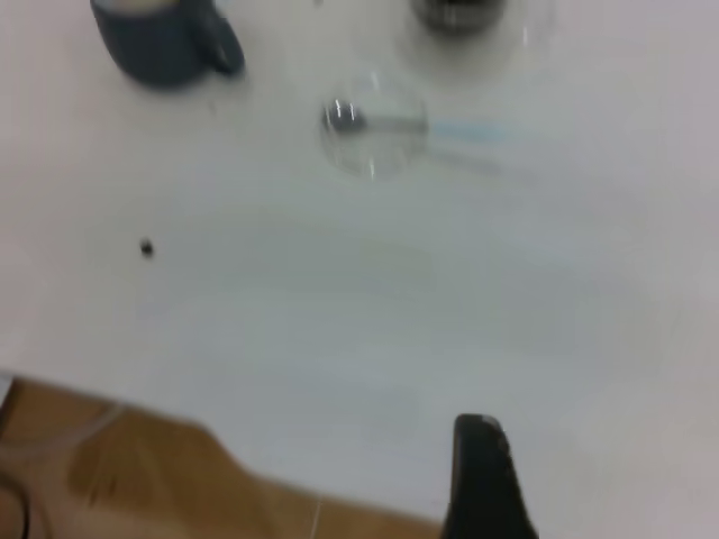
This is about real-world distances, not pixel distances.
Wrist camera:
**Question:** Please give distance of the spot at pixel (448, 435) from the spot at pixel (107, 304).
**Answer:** 10.2 in.

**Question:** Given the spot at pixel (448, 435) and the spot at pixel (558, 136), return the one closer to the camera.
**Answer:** The spot at pixel (448, 435).

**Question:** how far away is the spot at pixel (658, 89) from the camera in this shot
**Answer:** 21.4 in.

